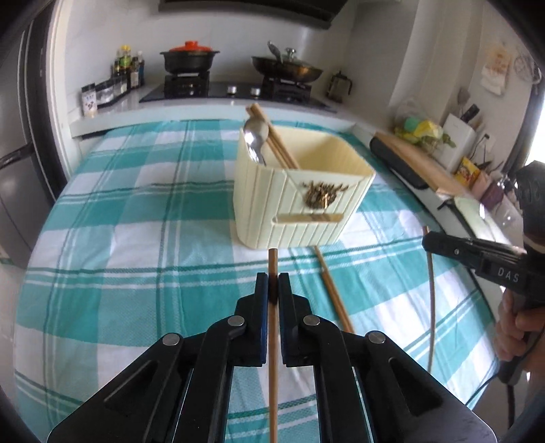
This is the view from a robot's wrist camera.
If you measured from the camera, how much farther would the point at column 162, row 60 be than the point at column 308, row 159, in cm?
39.3 cm.
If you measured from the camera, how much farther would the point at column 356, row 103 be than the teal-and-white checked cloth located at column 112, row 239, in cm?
68.3 cm.
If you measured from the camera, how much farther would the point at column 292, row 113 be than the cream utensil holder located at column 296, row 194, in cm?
39.8 cm.
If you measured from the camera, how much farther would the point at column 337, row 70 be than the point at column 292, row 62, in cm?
34.5 cm.
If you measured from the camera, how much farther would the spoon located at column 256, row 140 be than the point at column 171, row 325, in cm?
7.8 cm.
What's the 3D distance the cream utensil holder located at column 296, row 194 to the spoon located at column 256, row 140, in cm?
10.2 cm.
